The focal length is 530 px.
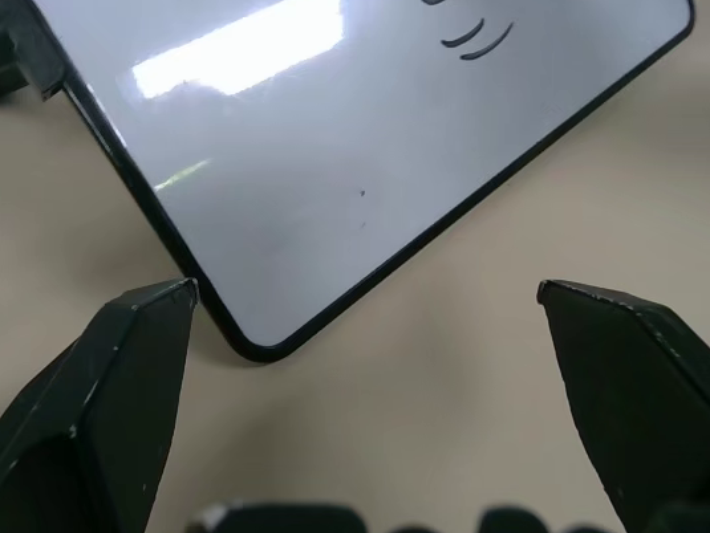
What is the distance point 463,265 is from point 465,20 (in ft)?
0.25

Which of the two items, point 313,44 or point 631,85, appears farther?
point 631,85

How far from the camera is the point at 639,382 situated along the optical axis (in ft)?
0.25

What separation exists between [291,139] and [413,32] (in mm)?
53

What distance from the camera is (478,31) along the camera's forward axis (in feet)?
0.54

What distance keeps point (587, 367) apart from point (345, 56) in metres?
0.10

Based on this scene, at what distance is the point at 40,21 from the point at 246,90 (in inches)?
1.83

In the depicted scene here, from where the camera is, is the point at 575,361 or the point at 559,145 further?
the point at 559,145

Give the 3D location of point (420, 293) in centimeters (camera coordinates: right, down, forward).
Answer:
(1.9, 0.8, 15.5)

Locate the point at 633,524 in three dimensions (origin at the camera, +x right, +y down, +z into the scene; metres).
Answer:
(0.039, 0.037, 0.076)

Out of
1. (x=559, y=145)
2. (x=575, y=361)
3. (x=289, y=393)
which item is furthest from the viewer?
(x=559, y=145)

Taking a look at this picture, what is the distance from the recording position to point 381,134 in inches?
5.85

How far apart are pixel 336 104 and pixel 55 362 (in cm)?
10.1

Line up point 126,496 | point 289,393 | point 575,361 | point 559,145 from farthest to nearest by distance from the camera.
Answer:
point 559,145, point 289,393, point 575,361, point 126,496

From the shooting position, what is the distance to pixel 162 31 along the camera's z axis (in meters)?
0.12

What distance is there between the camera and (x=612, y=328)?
0.270 ft

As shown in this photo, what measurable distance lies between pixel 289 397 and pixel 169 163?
65 millimetres

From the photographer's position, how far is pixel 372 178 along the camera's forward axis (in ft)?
0.48

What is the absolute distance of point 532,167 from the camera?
0.600 feet

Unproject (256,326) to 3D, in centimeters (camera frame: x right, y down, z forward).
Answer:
(-2.4, 1.5, 12.9)

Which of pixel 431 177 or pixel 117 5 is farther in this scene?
pixel 431 177

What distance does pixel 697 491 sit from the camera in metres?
0.07

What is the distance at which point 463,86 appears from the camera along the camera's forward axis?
163 millimetres
